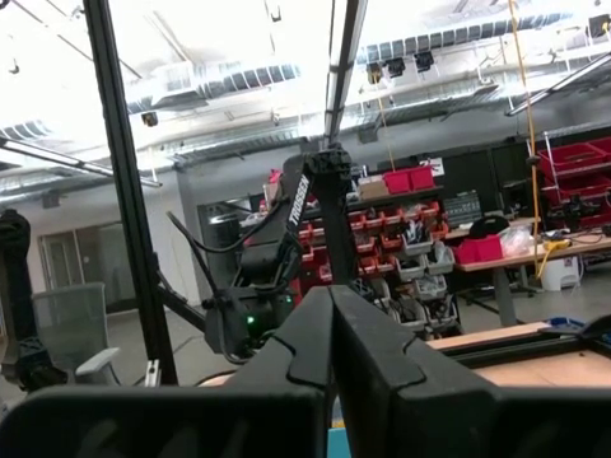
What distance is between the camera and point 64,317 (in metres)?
2.142

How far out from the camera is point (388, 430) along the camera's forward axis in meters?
0.063

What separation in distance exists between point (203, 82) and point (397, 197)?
227.6 centimetres

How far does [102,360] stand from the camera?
1.820 meters

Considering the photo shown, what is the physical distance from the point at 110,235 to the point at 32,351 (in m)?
4.424

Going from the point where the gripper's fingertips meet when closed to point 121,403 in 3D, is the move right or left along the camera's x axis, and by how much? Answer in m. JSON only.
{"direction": "left", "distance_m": 0.021}

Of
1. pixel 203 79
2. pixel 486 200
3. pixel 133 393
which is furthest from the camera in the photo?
pixel 486 200

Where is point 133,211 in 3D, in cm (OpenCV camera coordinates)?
(-30.2, -3.0, 70.8)

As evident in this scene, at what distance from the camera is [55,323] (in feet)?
6.984

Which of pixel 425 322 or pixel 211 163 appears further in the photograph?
pixel 211 163

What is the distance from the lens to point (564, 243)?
224.7cm

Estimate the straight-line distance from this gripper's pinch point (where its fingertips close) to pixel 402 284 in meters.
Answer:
2.344

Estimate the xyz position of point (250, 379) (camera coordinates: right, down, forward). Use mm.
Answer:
(-8, 22, 60)

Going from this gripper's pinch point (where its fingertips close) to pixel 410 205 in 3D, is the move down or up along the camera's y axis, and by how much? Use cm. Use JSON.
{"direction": "up", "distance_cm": 14.6}

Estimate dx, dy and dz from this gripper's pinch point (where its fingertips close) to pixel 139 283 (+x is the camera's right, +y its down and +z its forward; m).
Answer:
(-0.296, 0.075, 0.597)

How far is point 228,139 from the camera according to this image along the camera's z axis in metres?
4.797

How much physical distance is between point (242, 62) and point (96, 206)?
100.70 inches

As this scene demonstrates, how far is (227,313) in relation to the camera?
49.5cm

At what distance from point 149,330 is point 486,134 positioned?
494.0 cm

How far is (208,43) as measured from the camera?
3392 millimetres

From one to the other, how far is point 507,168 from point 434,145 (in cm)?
81.2

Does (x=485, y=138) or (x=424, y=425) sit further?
(x=485, y=138)

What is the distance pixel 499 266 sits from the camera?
7.335 feet

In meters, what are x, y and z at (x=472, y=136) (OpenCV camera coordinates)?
(1.925, -1.065, 4.858)

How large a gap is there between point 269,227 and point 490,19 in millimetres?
3903

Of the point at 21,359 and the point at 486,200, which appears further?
the point at 486,200

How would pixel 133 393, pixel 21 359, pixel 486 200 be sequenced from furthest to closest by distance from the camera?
1. pixel 486 200
2. pixel 21 359
3. pixel 133 393
